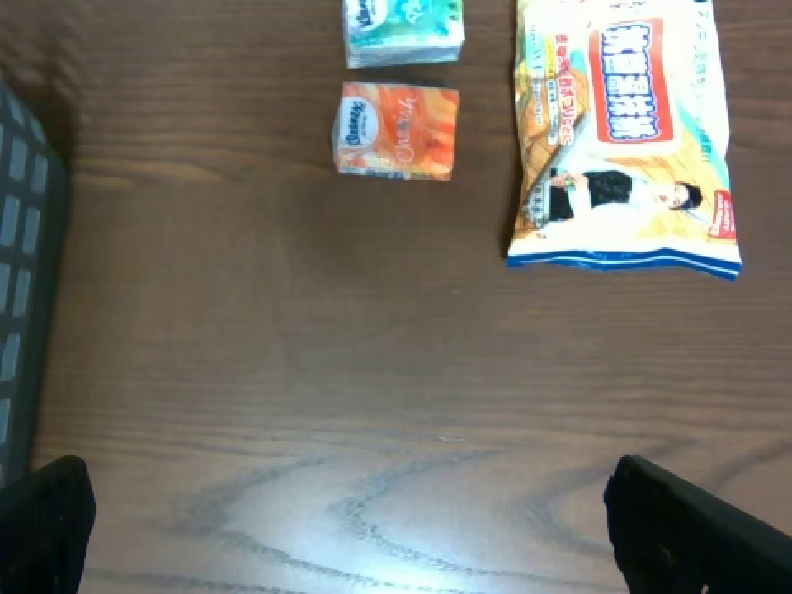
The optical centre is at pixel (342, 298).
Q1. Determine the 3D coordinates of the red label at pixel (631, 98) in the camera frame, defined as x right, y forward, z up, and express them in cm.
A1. [17.0, 31.4, 11.8]

